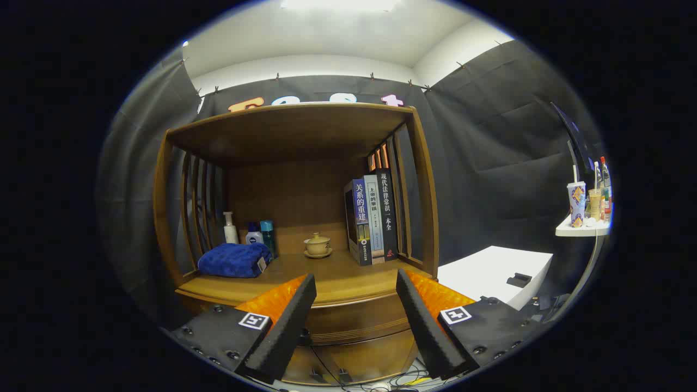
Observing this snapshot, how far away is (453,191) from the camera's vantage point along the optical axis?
1.139 metres

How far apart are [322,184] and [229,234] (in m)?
0.425

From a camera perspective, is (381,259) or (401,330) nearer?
(401,330)

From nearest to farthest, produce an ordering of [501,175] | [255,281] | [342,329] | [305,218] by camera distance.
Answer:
[342,329] → [255,281] → [305,218] → [501,175]

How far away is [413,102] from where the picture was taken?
1060mm

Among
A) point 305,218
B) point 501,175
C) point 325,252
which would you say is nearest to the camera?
point 325,252

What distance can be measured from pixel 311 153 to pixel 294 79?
0.802m

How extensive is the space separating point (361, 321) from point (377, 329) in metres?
0.060

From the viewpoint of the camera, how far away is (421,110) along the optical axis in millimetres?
1080

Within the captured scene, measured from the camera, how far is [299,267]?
1.564ft

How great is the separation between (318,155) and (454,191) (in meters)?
1.005

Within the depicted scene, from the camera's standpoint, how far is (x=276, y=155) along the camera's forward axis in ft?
1.809

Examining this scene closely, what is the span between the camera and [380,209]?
18.80 inches

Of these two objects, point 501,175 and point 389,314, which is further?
point 501,175

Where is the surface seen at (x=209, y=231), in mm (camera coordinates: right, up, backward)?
(-464, -103, -427)

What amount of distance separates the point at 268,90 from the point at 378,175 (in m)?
0.971

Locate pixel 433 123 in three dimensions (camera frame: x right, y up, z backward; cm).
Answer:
(59.4, 68.2, -110.5)

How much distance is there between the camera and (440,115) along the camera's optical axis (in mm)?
1115

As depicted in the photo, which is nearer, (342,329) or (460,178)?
(342,329)

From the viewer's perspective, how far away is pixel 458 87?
0.920 m

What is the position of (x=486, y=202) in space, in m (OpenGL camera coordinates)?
(0.881, 0.008, -0.945)

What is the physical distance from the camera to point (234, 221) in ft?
1.957

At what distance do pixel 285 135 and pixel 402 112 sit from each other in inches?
11.84
